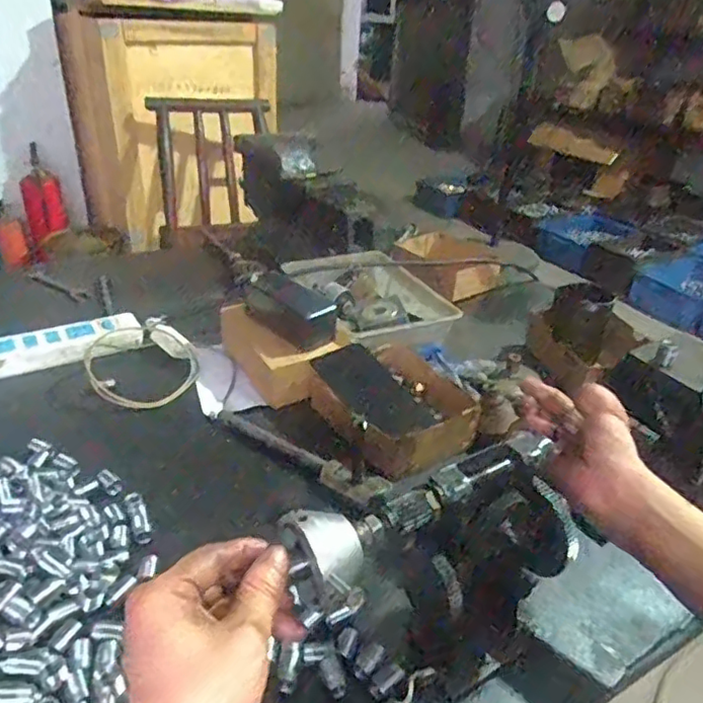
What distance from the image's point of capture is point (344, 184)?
44.28 inches

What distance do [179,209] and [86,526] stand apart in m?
1.780

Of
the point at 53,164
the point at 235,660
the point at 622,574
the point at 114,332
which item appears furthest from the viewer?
the point at 53,164

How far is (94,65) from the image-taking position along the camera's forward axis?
80.08 inches

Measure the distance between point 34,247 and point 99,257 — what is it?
0.242 meters

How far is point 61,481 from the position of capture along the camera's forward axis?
1.916 feet

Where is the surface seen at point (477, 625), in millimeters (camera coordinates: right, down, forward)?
(99, 215, 474)

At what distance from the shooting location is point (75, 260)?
8.093 feet

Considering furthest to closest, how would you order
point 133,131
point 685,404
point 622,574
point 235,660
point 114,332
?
1. point 133,131
2. point 114,332
3. point 685,404
4. point 622,574
5. point 235,660

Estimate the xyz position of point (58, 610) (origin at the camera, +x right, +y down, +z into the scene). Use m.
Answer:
(-0.223, 0.196, 0.458)

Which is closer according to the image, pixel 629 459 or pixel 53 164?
pixel 629 459

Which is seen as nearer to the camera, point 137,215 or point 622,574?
point 622,574

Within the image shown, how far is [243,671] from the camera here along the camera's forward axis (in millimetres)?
262

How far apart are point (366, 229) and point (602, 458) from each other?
2.340ft

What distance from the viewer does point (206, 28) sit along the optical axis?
2.191m

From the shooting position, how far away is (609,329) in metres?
0.764

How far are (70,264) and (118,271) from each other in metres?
0.185

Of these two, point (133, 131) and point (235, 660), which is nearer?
point (235, 660)

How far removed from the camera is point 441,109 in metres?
1.071

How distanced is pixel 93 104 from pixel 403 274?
1739 millimetres

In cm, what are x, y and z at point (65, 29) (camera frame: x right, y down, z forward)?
(-97.1, -109.1, 204.6)

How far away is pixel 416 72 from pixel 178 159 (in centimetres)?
125.7

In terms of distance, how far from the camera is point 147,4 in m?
2.171
